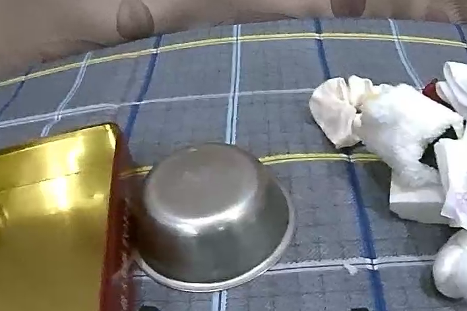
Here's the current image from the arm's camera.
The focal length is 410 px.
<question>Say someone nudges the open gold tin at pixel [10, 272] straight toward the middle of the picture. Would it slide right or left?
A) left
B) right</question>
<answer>B) right</answer>
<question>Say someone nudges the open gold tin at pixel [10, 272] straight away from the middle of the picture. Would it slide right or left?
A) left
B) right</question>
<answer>A) left</answer>
